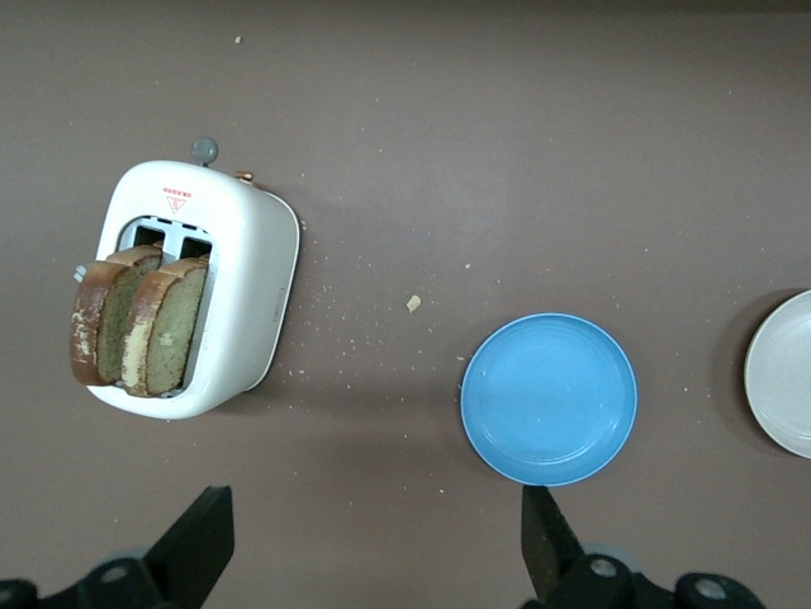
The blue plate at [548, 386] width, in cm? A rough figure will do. 20
